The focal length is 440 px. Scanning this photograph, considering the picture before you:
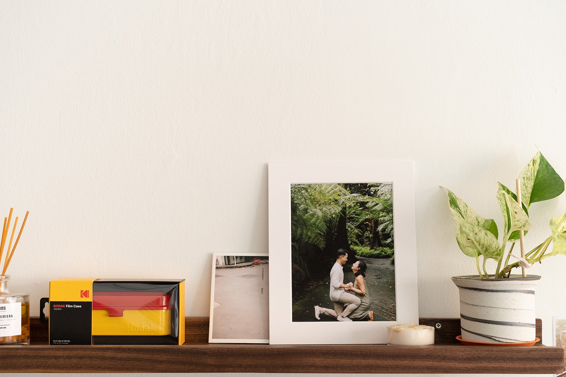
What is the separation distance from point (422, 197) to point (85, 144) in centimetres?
72

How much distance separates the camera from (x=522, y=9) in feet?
3.03

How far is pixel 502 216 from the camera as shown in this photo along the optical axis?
34.8 inches

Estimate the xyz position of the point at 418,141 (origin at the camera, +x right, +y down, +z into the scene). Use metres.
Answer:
(0.28, -0.10, 0.91)

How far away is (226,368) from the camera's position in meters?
0.79

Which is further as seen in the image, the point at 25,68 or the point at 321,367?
the point at 25,68

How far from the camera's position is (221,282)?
0.90m

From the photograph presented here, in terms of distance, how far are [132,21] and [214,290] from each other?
0.60 meters

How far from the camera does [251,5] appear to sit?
3.12ft

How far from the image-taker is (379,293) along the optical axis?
868mm

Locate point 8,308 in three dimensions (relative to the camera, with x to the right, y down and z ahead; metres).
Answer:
(-0.51, 0.22, 0.82)

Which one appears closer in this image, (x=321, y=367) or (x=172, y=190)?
(x=321, y=367)

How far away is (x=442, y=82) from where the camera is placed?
918 millimetres

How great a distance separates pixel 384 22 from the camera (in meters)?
0.93

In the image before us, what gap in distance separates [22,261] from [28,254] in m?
0.02

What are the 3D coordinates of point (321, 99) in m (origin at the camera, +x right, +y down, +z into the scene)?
(0.08, -0.19, 0.93)

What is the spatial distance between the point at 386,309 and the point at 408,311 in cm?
4

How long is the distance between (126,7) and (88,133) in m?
0.28

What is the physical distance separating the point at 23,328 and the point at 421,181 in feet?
2.74

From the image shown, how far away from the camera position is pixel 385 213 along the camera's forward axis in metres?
0.89
